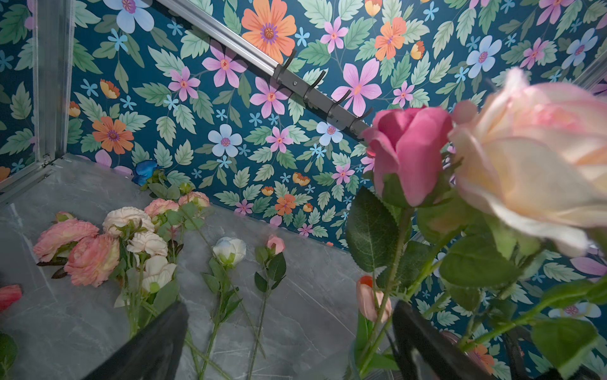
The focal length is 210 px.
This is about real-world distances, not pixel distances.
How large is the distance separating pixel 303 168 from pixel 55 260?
0.539 metres

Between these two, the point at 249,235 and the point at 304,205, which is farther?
the point at 304,205

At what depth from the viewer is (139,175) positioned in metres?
0.498

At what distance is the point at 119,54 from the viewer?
441 mm

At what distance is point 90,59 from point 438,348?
0.669 meters

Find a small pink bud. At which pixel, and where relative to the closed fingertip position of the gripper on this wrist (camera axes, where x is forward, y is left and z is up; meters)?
[275, 245], offset (0.483, 0.050, -0.087)

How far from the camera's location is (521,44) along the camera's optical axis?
0.558 meters

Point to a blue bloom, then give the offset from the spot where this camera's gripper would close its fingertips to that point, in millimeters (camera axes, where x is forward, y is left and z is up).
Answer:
(144,170), offset (403, 351, 96)

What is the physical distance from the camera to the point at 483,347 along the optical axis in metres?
0.665

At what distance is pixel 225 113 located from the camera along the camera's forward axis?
20.94 inches

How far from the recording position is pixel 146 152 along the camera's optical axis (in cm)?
54.8

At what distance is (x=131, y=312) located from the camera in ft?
1.093

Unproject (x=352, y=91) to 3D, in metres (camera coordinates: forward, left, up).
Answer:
(0.552, -0.155, 0.243)

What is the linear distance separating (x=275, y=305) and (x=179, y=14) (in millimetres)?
603

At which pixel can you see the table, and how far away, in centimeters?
[312, 296], 57.5 centimeters

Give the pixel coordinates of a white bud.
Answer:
(229, 250)

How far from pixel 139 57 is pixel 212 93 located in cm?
15.3

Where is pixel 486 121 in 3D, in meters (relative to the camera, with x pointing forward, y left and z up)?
(0.090, -0.082, 0.028)

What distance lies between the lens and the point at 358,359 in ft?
0.801

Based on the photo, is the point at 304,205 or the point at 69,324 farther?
the point at 304,205

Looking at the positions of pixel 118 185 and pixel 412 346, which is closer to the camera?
pixel 412 346
